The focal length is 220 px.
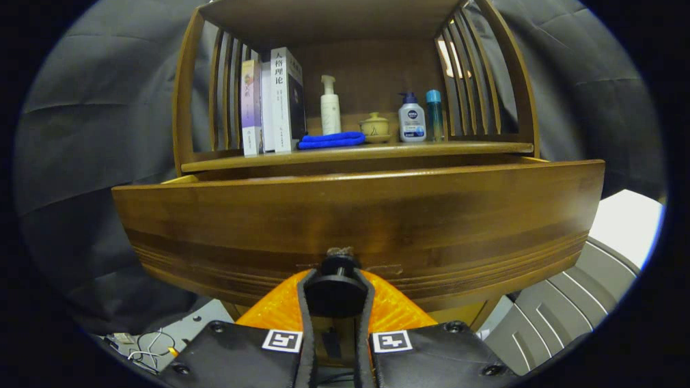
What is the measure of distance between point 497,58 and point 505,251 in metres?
1.399

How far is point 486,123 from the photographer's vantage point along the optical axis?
349 mm

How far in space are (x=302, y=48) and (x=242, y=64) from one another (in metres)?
0.255

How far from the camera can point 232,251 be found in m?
0.165

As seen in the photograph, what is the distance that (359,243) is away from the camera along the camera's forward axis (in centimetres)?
15.0

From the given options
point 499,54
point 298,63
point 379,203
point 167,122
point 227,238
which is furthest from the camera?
point 499,54

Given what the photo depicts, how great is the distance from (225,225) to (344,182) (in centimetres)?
10.4

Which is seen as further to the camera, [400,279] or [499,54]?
[499,54]

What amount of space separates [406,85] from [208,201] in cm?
59.0

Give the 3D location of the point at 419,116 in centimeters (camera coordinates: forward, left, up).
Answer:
(47.2, -17.6, 20.5)

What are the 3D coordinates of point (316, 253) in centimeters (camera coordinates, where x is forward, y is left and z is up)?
(15.5, 2.0, -5.0)

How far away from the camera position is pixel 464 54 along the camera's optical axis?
0.347 m

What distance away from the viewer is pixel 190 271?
0.178 m

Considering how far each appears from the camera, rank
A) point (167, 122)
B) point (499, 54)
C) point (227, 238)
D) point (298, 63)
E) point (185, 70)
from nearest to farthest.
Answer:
point (227, 238), point (185, 70), point (298, 63), point (167, 122), point (499, 54)

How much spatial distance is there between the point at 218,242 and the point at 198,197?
0.046 m

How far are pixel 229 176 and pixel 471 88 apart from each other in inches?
20.00

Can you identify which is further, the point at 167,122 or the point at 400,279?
the point at 167,122

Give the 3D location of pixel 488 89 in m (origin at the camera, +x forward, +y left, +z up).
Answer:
(0.295, -0.257, 0.209)

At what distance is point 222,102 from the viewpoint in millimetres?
400

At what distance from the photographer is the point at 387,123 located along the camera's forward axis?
1.621ft

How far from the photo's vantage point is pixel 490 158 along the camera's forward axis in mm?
259

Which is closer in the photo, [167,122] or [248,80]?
[248,80]

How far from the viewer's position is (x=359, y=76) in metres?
0.540
